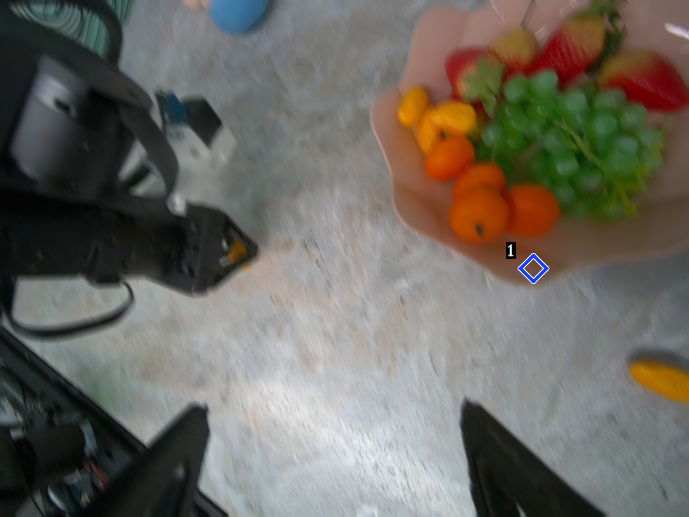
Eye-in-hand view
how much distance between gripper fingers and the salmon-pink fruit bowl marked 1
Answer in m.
0.20
